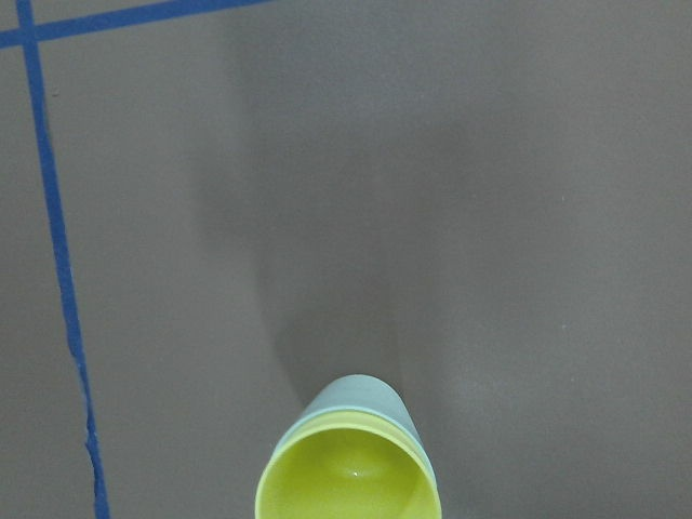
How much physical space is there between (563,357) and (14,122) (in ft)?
1.211

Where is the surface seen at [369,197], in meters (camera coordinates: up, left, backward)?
(0.036, -0.014, -0.300)

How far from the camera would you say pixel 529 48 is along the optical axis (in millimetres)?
287

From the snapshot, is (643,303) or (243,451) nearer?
(643,303)

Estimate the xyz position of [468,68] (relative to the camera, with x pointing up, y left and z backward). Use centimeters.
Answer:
(11.0, -7.1, -29.0)

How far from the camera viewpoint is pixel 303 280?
1.005 ft

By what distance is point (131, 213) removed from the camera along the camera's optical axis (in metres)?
0.312

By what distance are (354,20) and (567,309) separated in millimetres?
212

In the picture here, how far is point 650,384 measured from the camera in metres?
0.295

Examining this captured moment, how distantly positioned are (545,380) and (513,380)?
0.019m

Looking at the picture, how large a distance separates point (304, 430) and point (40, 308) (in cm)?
21.1

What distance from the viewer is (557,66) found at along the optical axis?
28.6cm

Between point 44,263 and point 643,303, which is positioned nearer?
point 643,303

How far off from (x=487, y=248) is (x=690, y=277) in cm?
11.8

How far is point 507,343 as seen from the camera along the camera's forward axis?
0.982ft

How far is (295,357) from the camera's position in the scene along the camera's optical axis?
0.310 m

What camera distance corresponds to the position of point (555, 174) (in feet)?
0.954

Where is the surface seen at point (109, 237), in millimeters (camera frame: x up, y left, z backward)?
(13, 149, -314)

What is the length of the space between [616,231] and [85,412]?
348 millimetres

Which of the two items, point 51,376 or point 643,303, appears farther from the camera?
point 51,376

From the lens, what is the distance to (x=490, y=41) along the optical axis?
0.946ft
